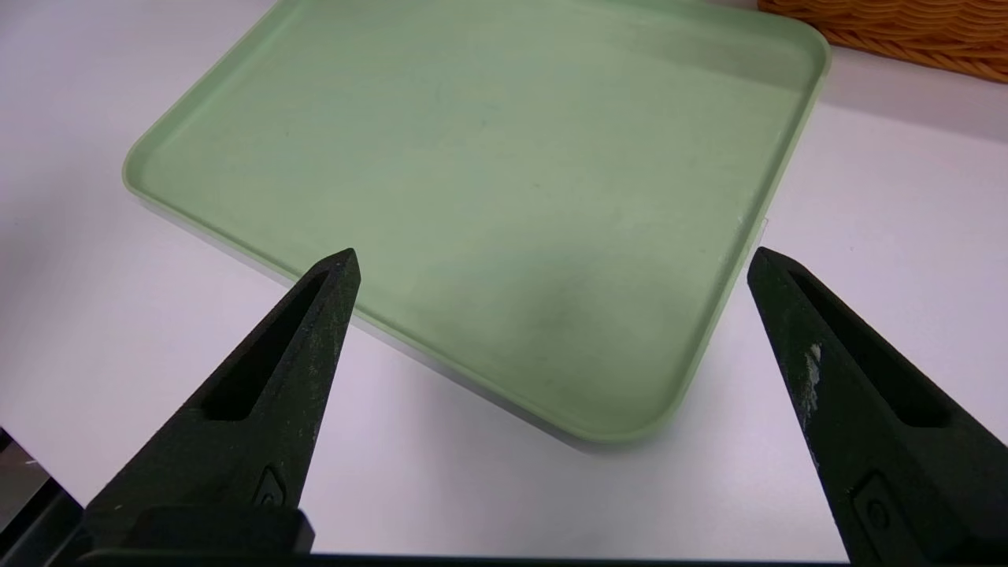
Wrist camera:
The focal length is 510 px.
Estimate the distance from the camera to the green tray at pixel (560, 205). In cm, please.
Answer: Measured from the camera, the green tray at pixel (560, 205) is 27.5 cm away.
